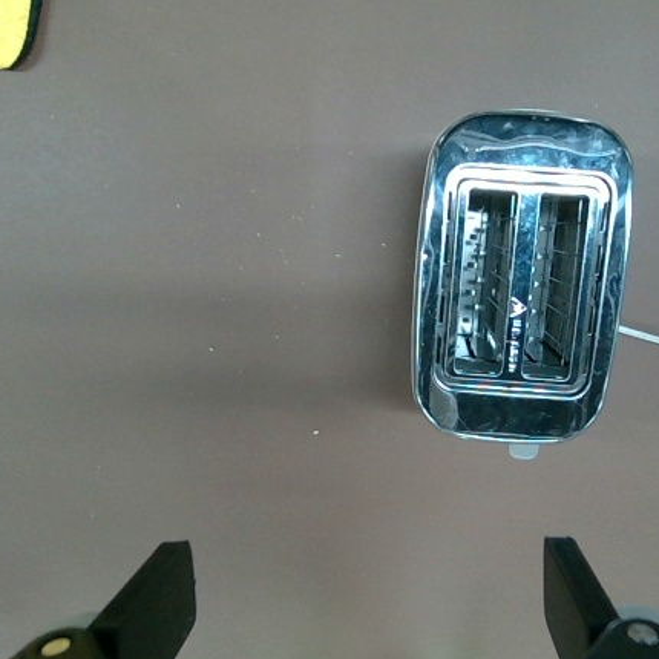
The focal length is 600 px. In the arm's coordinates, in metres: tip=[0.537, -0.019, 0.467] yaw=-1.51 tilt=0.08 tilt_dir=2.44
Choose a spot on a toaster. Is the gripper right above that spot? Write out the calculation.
Toaster: at (523, 316)
Where the gripper would land: (410, 344)
Gap right in the image ~ 0.085 m
Gap up in the image ~ 0.022 m
Image right, in the arm's axes = (cos(yaw), sin(yaw)) = (cos(-1.51), sin(-1.51)) = (0.061, -0.998)
Image up, in the arm's axes = (-sin(yaw), cos(yaw)) = (0.998, 0.061)
Move = gap right * image right + gap up * image up = 0.085 * (0.061, -0.998) + 0.022 * (0.998, 0.061) = (0.027, -0.083) m
Target = tip + move = (0.537, -0.019) + (0.027, -0.083) = (0.564, -0.102) m
Length of the move = sqrt(0.027**2 + (-0.083)**2) = 0.087 m
Lined up (within 0.02 m)? 0.087 >= 0.02, so no
